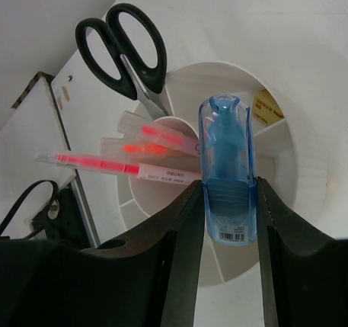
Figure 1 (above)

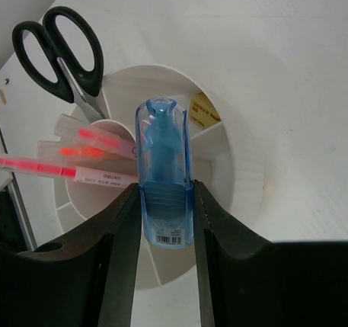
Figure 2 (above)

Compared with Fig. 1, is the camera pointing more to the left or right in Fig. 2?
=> Right
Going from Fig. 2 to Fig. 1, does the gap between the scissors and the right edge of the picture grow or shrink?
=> Shrink
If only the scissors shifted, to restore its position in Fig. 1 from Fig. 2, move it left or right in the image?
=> Right
